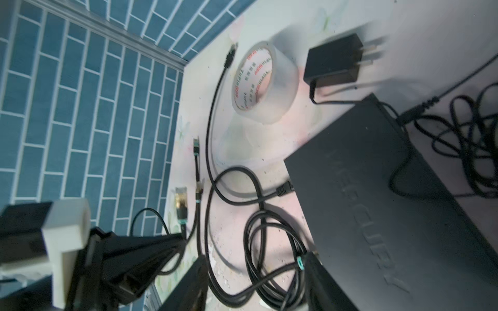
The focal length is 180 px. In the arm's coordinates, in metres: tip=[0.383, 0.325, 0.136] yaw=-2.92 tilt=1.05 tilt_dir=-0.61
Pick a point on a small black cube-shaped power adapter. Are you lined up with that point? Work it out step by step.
Small black cube-shaped power adapter: at (332, 67)
Where the gripper would land if lowered vertically: (332, 240)
Error right in the image ≈ 0.019 m
Error up in the image ≈ 0.153 m
Image right, in the arm's axes = (cos(yaw), sin(yaw)) = (cos(-2.92), sin(-2.92)) = (-0.976, -0.220)
Image up, in the arm's axes = (-sin(yaw), cos(yaw)) = (0.220, -0.976)
Move = error right * image right + error up * image up = 0.019 * (-0.976, -0.220) + 0.153 * (0.220, -0.976) = (0.015, -0.154) m
Target = tip + move = (0.383, 0.325) + (0.015, -0.154) = (0.398, 0.171) m
Length of the move = sqrt(0.015^2 + (-0.154)^2) = 0.155 m
Lined up (within 0.02 m)? 0.155 >= 0.02, so no
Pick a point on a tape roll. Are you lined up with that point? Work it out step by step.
Tape roll: at (258, 87)
Where the gripper would land if lowered vertically: (332, 240)
Error right in the image ≈ -0.107 m
Error up in the image ≈ 0.206 m
Image right, in the arm's axes = (cos(yaw), sin(yaw)) = (cos(-2.92), sin(-2.92)) = (-0.976, -0.220)
Image up, in the arm's axes = (-sin(yaw), cos(yaw)) = (0.220, -0.976)
Move = error right * image right + error up * image up = -0.107 * (-0.976, -0.220) + 0.206 * (0.220, -0.976) = (0.150, -0.178) m
Target = tip + move = (0.383, 0.325) + (0.150, -0.178) = (0.533, 0.147) m
Length of the move = sqrt(0.150^2 + (-0.178)^2) = 0.233 m
Lined up (within 0.02 m)? 0.233 >= 0.02, so no
